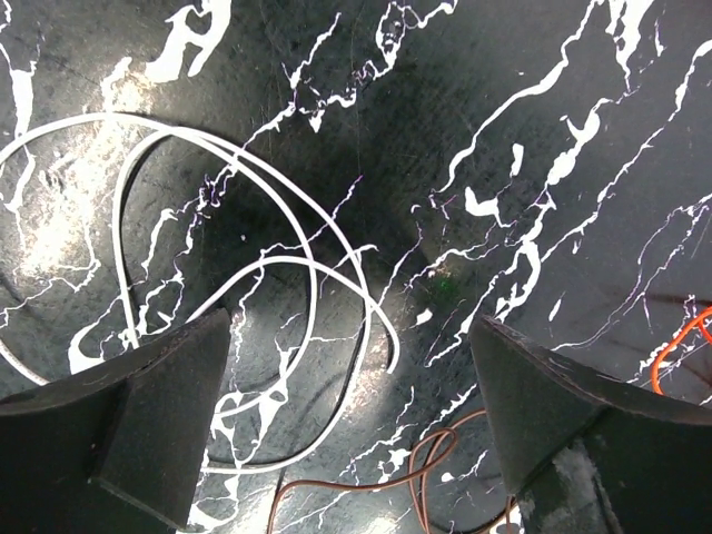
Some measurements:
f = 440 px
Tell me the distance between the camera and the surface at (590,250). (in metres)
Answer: The surface at (590,250) sits about 0.178 metres away.
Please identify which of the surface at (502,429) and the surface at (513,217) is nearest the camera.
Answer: Looks like the surface at (502,429).
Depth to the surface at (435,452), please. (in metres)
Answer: About 0.200 metres.
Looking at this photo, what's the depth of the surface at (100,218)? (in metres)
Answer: 0.134 metres, roughly.
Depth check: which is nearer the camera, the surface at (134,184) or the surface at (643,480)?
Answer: That's the surface at (643,480).
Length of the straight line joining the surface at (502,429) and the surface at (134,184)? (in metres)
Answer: Best guess: 0.130 metres.
